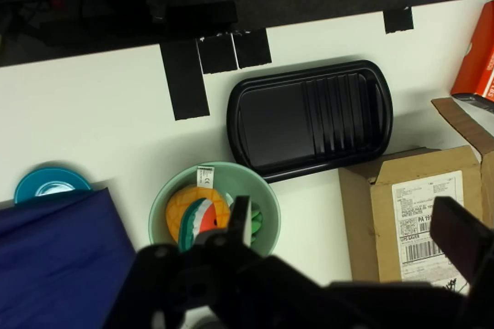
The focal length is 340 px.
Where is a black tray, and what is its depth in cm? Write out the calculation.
Location: (310, 115)
Edges: (228, 135), (392, 108)
Span in the image = sqrt((392 - 228)^2 + (135 - 108)^2) = 166 px
Real span: about 25.5 cm
Distance from the camera = focal length * real span / span in the image = 340 * 25.5 / 166 = 52.2 cm
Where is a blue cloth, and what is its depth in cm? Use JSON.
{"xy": [58, 252], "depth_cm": 45.6}
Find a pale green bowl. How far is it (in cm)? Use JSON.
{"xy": [237, 181], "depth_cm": 46.8}
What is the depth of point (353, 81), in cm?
51.8
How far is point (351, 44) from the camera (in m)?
0.52
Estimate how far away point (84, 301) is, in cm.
47.9
